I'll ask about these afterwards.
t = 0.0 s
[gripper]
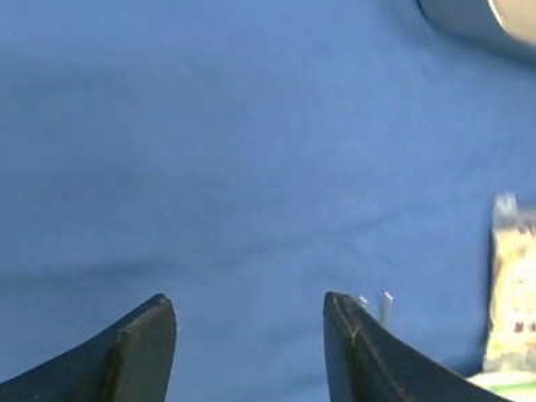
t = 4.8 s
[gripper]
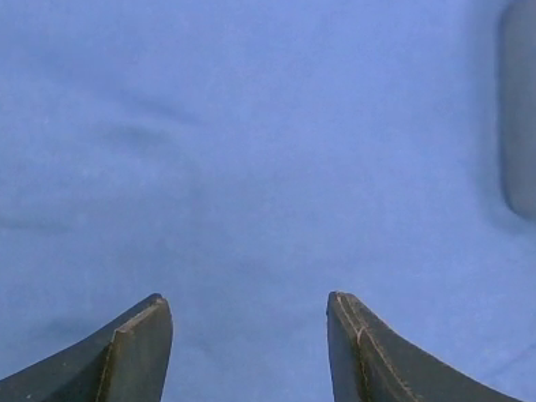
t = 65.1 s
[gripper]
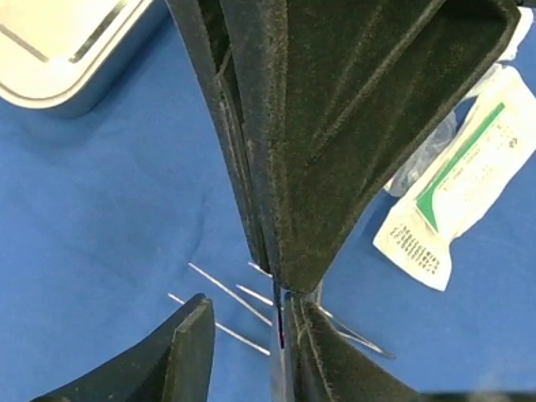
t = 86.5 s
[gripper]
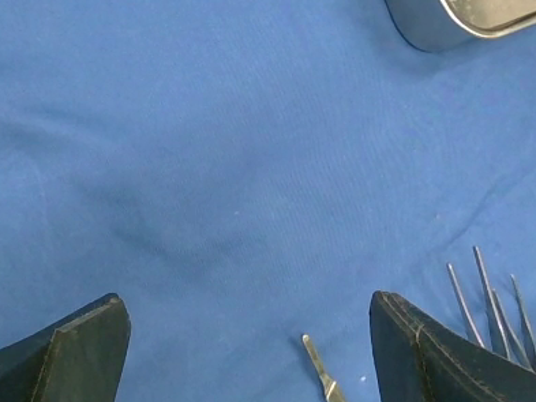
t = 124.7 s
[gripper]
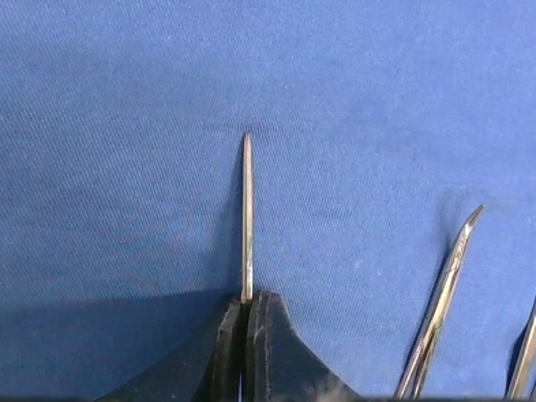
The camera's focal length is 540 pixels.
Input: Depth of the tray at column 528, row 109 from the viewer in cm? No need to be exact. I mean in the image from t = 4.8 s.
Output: It's 32 centimetres away.
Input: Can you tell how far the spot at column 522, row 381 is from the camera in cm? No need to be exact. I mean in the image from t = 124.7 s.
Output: Estimated at 21 centimetres.
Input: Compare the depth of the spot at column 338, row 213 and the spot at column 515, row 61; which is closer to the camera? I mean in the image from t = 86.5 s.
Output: Looks like the spot at column 338, row 213.
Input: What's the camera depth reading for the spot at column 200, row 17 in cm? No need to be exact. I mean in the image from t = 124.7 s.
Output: The spot at column 200, row 17 sits about 13 centimetres away.
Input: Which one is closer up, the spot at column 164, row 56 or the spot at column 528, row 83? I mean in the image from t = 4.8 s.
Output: The spot at column 164, row 56 is in front.
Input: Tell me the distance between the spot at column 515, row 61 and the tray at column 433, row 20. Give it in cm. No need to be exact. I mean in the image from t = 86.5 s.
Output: My estimate is 9 centimetres.
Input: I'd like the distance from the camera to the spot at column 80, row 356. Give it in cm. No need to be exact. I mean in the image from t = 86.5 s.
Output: It's roughly 11 centimetres from the lens.
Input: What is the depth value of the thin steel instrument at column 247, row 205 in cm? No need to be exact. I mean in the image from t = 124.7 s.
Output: The thin steel instrument at column 247, row 205 sits about 14 centimetres away.
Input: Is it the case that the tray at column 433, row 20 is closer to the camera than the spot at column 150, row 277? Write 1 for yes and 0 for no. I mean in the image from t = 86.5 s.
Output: 0
